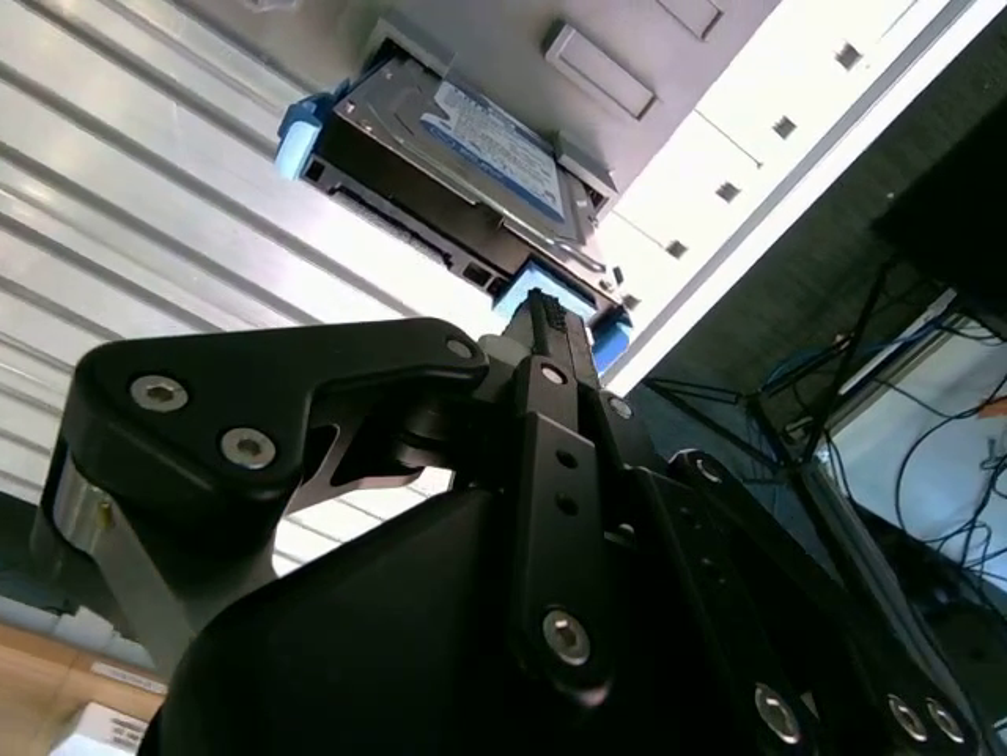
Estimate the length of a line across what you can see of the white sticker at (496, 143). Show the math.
Real size ≈ 5.7 cm
Opposite edges: (437, 101), (560, 188)
Apparent size = √((560 - 437)² + (188 - 101)²) = 151 px
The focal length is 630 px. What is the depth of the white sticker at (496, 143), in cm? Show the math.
Depth = focal length × real size / apparent size = 630 × 5.7 / 151 = 23.8 cm
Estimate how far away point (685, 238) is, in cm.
34.4
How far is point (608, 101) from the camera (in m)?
0.288
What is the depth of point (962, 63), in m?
1.014
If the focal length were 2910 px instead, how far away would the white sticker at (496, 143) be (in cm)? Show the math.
Depth = focal length × real size / apparent size = 2910 × 5.7 / 151 = 109.8 cm
